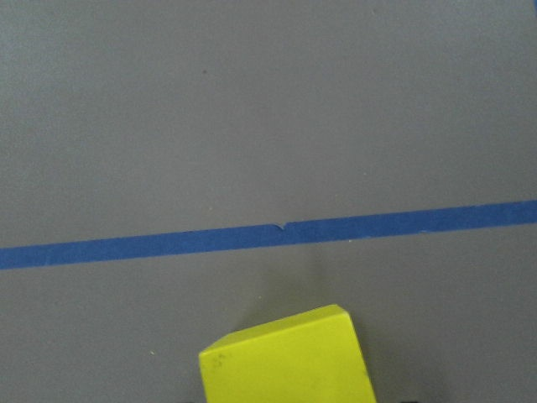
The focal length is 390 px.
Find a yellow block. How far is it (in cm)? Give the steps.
Pixel: (303, 357)
Endpoints: (200, 353), (361, 353)
Size in the image = 361 - 200 = 161 px
Real size: about 4.9 cm
Distance = focal length * real size / size in the image = 390 * 4.9 / 161 = 11.9 cm
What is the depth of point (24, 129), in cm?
19.4
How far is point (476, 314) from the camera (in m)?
0.162
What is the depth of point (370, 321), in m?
0.165
